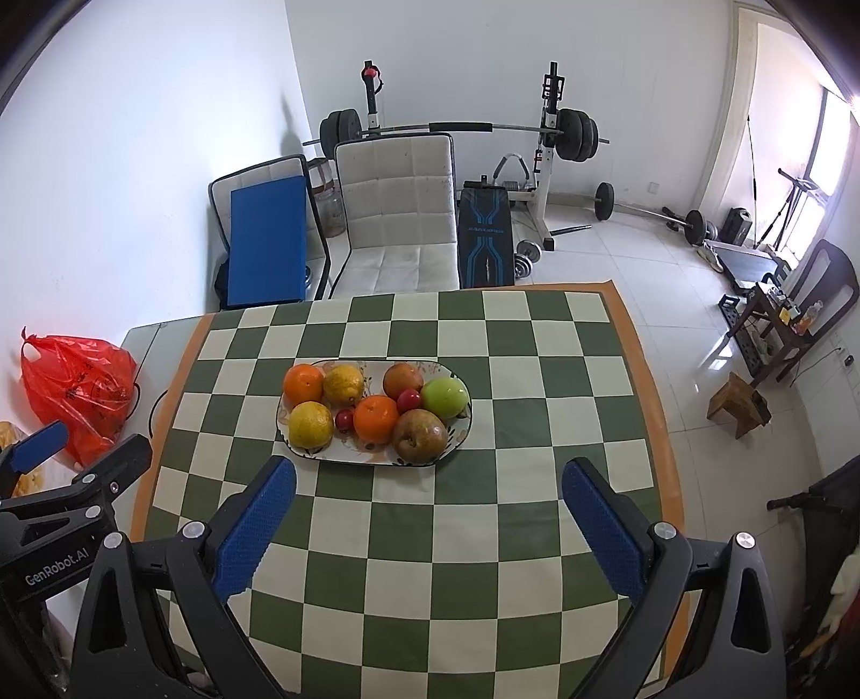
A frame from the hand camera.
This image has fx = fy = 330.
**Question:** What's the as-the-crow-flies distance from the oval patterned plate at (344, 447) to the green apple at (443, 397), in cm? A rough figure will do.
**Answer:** 15 cm

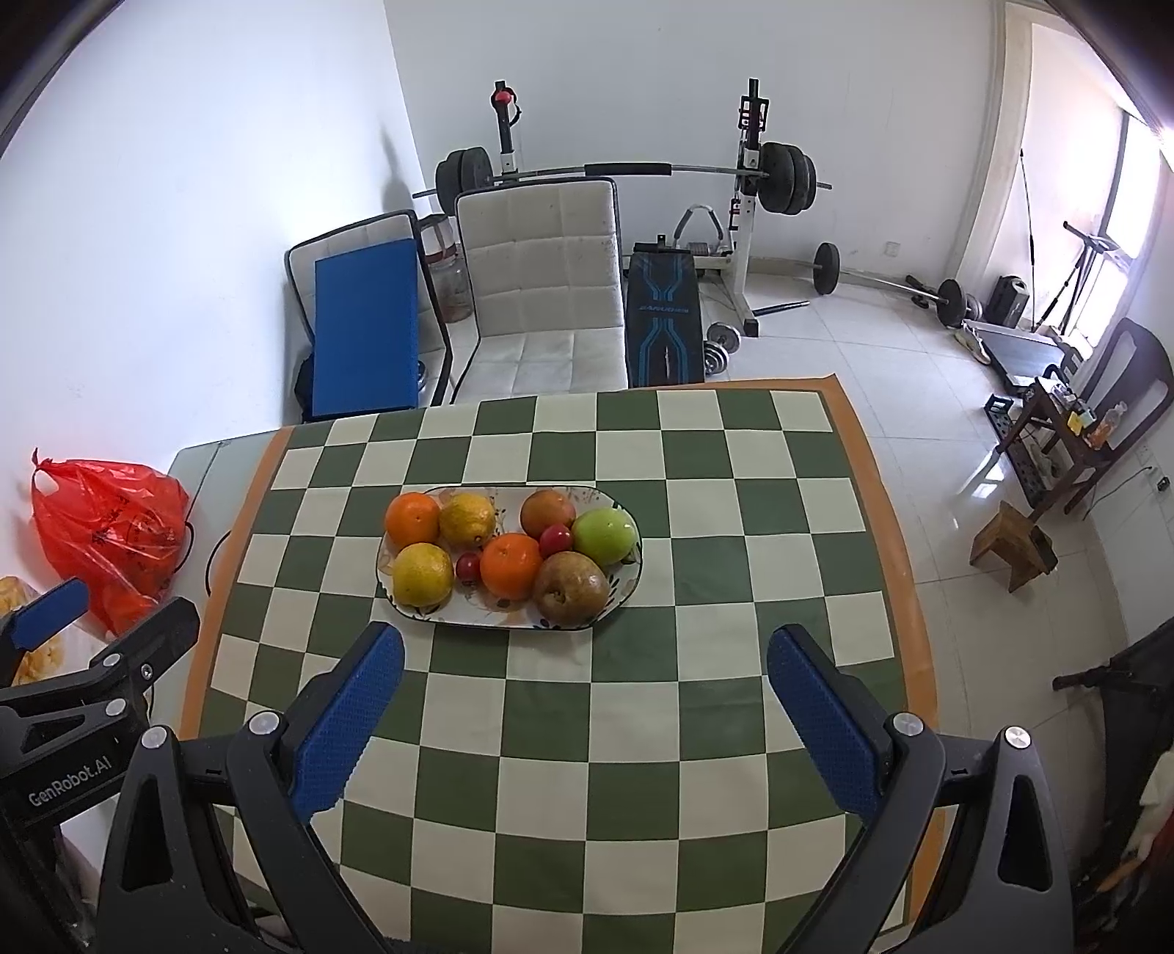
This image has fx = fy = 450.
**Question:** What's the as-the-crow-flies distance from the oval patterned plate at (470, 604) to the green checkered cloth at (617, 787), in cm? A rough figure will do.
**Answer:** 22 cm

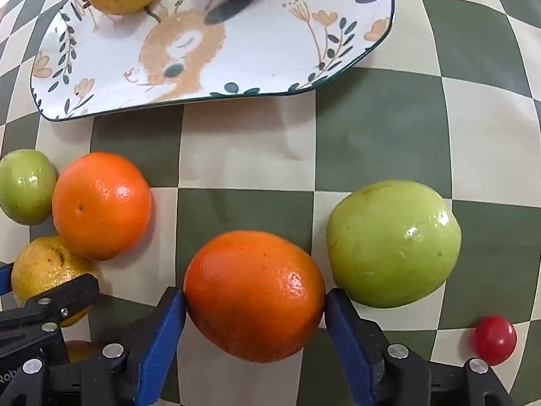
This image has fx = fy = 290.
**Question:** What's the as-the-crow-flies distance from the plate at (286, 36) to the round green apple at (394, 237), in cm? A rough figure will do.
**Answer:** 13 cm

